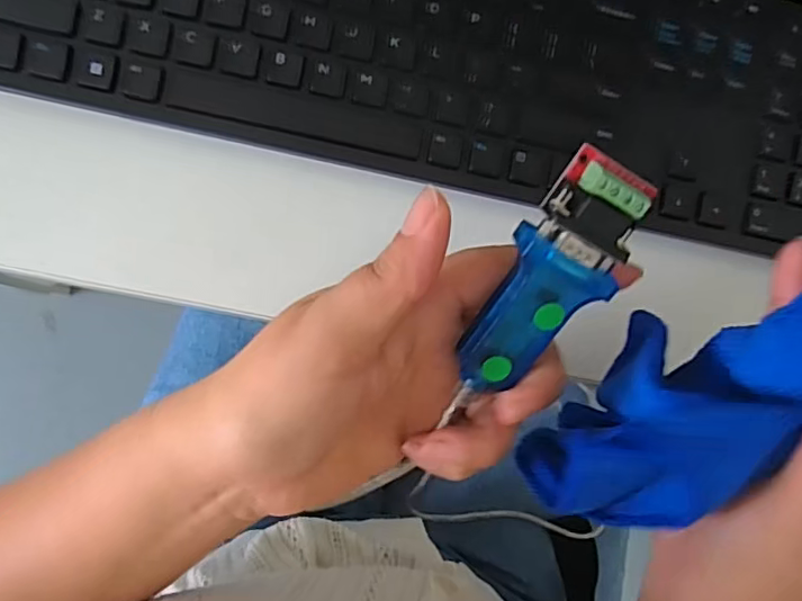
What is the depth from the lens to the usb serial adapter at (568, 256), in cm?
21.1
